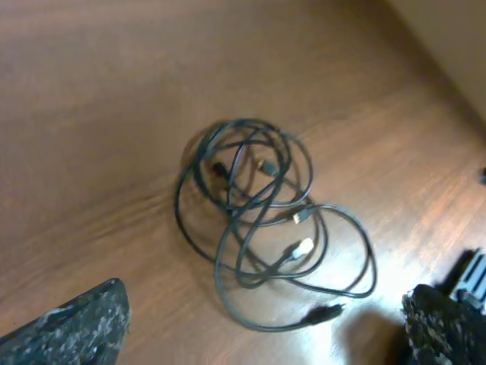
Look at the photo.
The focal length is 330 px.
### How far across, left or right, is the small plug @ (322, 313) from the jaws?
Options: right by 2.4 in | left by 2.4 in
right by 2.4 in

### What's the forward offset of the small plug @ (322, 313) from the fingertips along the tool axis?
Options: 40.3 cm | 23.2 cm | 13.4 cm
23.2 cm

